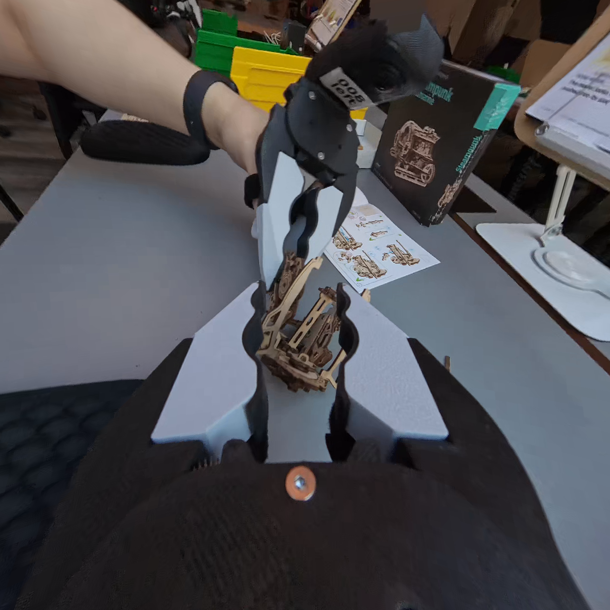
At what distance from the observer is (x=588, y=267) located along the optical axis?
0.366m

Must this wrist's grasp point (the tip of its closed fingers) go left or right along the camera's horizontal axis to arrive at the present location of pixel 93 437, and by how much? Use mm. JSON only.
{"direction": "left", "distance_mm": 124}

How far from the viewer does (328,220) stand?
0.219m

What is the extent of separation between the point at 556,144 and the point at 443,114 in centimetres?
13.0

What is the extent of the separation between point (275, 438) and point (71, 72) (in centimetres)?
39.4

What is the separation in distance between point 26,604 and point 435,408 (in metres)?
0.085

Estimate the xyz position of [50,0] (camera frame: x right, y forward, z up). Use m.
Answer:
(-0.225, 0.226, 0.269)

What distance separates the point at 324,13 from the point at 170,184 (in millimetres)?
1300

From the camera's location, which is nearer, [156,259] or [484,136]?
[156,259]

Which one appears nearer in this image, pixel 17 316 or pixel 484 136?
pixel 17 316

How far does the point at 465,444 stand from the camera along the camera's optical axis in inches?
2.37

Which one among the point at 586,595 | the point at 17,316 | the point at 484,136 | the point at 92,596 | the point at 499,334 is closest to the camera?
the point at 92,596

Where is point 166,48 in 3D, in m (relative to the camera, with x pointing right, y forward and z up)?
(-0.132, 0.245, 0.246)

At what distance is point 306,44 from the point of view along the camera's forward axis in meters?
1.099

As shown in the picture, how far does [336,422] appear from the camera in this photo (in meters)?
0.192

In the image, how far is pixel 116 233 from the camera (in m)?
0.291

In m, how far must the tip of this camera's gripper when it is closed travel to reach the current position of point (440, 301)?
0.209

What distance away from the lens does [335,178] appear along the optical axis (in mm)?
222

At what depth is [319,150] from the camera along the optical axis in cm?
20.2

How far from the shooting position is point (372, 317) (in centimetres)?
10.3

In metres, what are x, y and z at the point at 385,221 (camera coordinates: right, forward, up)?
(0.121, 0.386, 0.125)

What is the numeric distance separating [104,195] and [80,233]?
82 mm

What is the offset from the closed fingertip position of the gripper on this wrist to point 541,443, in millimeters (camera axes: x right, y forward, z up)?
(190, 51, -123)

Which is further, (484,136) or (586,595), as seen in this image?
(484,136)

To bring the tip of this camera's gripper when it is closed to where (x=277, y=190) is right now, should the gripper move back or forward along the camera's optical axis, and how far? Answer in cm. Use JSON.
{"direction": "forward", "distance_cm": 3.6}

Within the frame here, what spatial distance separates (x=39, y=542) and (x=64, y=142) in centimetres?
135.1

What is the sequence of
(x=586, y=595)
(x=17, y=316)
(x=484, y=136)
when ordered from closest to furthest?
(x=586, y=595), (x=17, y=316), (x=484, y=136)
